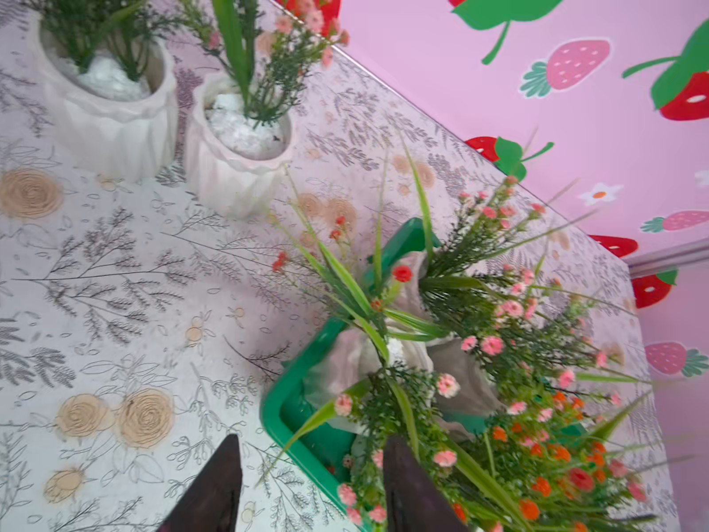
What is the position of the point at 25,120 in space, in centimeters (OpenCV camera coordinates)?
(-26.0, -10.9, 20.5)

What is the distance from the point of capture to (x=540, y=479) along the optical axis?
6.86 inches

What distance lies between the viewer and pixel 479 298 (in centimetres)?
21.5

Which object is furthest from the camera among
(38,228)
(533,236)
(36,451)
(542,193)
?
(542,193)

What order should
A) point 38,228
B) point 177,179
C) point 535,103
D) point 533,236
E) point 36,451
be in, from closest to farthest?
point 36,451
point 38,228
point 177,179
point 535,103
point 533,236

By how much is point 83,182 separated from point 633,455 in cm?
82.8

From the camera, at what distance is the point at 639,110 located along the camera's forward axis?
20.26 inches

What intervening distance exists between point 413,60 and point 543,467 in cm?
48.9

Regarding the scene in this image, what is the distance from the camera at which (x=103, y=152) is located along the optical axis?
201 millimetres

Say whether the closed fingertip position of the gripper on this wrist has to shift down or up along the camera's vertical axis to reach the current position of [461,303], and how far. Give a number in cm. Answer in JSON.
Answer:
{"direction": "up", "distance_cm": 2.7}

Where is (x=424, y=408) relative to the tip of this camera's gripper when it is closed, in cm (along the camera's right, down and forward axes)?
(5.1, 2.2, 8.0)

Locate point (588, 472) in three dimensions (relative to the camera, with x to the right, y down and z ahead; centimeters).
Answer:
(14.3, 12.0, 20.1)

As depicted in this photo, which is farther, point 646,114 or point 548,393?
point 646,114

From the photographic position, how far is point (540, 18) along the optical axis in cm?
42.5

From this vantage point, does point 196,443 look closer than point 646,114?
Yes

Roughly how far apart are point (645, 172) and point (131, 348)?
81.8 centimetres

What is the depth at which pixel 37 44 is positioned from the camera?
6.21 inches

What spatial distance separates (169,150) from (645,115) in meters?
0.667

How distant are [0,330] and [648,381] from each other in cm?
91.6

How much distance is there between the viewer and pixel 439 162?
48.3cm

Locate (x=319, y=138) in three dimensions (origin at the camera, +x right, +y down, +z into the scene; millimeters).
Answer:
(-46, -146, 365)

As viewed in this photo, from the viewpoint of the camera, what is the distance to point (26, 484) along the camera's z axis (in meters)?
0.155

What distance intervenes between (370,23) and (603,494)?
1.713 ft

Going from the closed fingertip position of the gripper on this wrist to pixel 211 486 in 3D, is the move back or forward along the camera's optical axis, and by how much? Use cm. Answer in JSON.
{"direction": "back", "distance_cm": 2.7}

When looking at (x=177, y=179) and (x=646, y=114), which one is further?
(x=646, y=114)

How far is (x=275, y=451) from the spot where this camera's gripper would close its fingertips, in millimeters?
184

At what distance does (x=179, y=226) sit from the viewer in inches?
9.76
